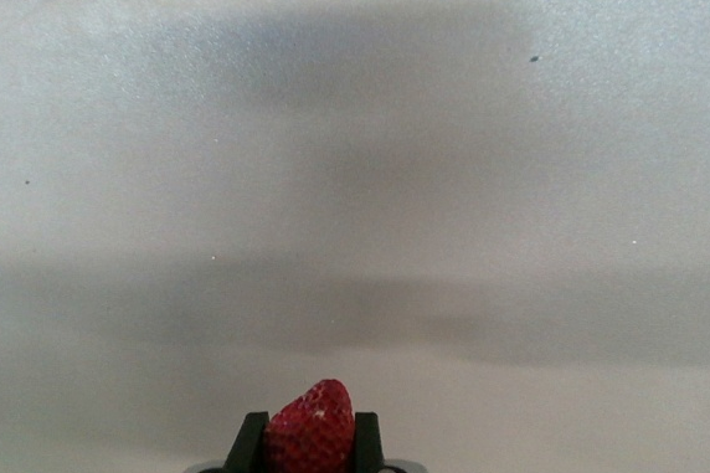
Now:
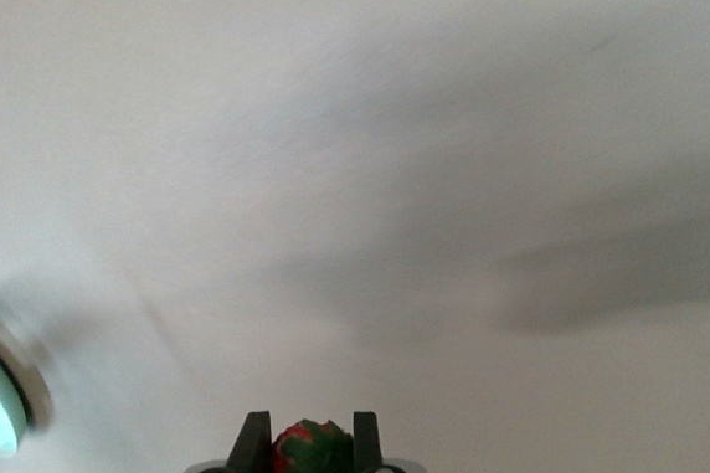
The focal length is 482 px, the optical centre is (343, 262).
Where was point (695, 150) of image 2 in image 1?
[80, 257]
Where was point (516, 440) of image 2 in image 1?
[21, 426]
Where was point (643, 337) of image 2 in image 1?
[77, 366]
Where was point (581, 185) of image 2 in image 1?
[26, 259]
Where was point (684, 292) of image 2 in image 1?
[92, 342]
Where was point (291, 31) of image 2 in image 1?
out of view
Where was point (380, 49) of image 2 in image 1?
out of view
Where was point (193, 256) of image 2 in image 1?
out of view
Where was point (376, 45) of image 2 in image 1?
out of view
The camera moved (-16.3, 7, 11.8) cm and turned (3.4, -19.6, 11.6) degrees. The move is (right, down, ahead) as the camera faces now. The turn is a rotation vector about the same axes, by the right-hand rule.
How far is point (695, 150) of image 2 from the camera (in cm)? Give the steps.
Same point in image 1: (80, 257)
Lens distortion: small
Corrected for the turn = (80, 257) rotated by (-3.4, 19.6, -11.6) degrees = (271, 316)
Disparity in x = 271 - 695 = -424 px
Pixels from centre = 271 - 343 = -72 px
Depth = (focal length · move right - pixels from centre · move ahead) / disparity = (482 · (-16.3) - (-72) · 11.8) / (-424) = (-7856.6 - (-849.6)) / (-424) = -7007 / (-424) = 16.5 cm
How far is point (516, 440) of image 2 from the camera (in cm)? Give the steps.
Same point in image 1: (21, 426)
Lens distortion: small
Corrected for the turn = (21, 426) rotated by (-3.4, 19.6, -11.6) degrees = (252, 473)
Disparity in x = 252 - 516 = -264 px
Pixels from centre = 252 - 343 = -91 px
Depth = (focal length · move right - pixels from centre · move ahead) / disparity = (482 · (-16.3) - (-91) · 11.8) / (-264) = (-7856.6 - (-1073.8)) / (-264) = -6782.8 / (-264) = 25.7 cm
